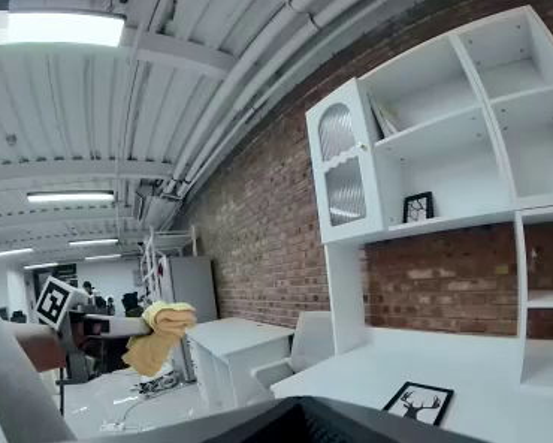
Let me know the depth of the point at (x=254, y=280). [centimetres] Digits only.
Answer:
197.3
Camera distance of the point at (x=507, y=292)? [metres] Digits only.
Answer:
0.579
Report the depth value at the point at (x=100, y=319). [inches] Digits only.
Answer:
10.7
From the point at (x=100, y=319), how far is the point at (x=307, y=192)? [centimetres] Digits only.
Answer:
138.7
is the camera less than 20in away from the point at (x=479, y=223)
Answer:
No
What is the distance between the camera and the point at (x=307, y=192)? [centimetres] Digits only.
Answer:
153.8
